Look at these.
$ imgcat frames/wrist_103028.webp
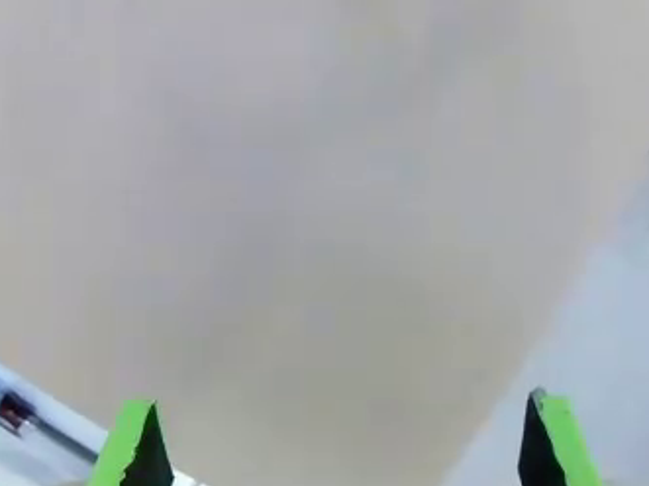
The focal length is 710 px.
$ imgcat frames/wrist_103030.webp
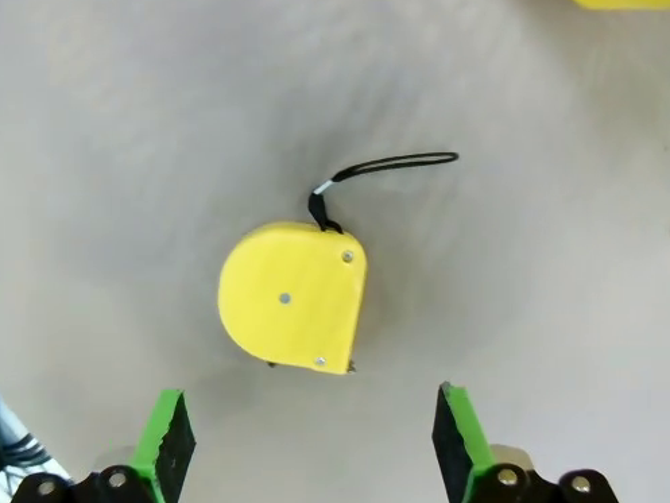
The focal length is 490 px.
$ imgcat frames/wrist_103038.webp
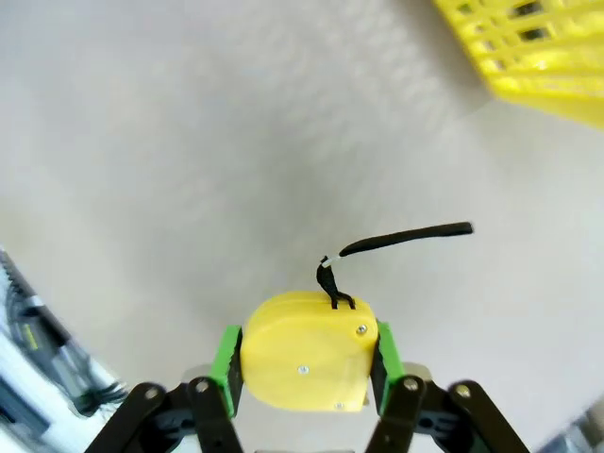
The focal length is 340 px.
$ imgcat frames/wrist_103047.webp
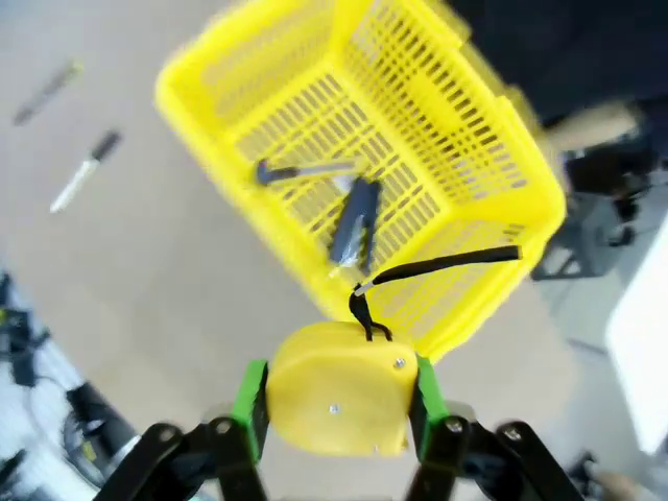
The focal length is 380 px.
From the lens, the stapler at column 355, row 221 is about 461 millimetres away.
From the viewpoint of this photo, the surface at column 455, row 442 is 88 millimetres away.
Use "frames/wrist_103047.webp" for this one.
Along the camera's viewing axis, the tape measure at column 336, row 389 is 121 millimetres out.
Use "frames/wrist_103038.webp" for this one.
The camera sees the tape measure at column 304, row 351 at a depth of 120 millimetres.
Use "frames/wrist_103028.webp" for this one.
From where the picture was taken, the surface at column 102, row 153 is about 346 millimetres away.
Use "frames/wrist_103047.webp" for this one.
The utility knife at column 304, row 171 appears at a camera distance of 467 millimetres.
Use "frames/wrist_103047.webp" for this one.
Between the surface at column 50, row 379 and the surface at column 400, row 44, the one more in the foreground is the surface at column 400, row 44.
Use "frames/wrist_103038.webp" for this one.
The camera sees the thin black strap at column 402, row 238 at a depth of 217 millimetres.
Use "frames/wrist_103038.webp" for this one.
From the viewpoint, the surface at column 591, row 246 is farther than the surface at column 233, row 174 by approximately 33 millimetres.
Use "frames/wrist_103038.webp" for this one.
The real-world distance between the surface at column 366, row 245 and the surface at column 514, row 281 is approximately 134 millimetres.
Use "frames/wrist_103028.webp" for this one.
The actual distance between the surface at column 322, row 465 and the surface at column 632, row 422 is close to 1162 millimetres.
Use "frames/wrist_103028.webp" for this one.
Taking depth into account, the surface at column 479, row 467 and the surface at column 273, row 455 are 1058 millimetres apart.
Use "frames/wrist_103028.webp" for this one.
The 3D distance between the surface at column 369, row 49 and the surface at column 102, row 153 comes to 144 millimetres.
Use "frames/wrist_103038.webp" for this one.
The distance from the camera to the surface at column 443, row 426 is 88 millimetres.
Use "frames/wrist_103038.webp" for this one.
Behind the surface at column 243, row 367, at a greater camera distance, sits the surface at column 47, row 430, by 332 millimetres.
